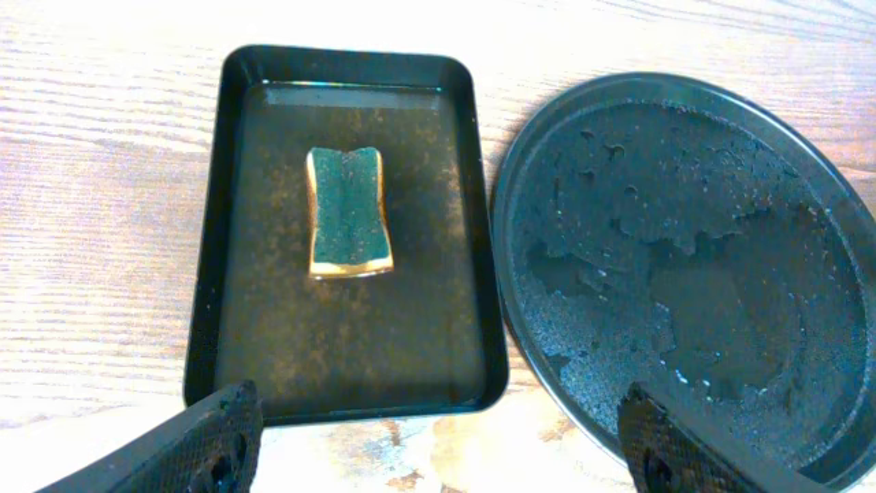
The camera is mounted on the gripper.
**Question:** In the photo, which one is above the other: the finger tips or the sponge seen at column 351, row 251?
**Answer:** the sponge seen at column 351, row 251

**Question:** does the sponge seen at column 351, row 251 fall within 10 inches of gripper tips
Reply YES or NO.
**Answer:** YES

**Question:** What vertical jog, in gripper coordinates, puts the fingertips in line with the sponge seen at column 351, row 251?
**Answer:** down 2.4 inches

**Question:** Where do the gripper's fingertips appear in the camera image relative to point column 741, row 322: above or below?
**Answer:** below

